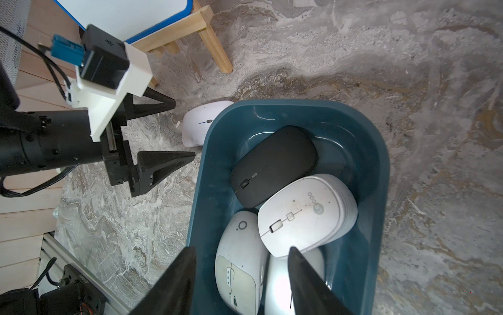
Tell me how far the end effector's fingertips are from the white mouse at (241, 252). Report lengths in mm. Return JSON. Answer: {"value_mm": 114}
